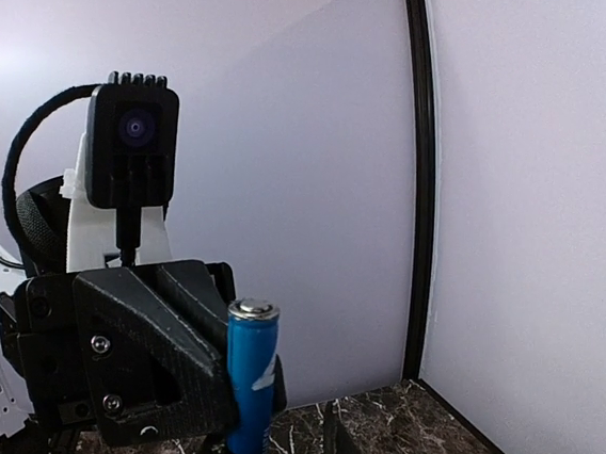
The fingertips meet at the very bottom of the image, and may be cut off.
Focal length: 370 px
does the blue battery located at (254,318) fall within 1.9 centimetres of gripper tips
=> no
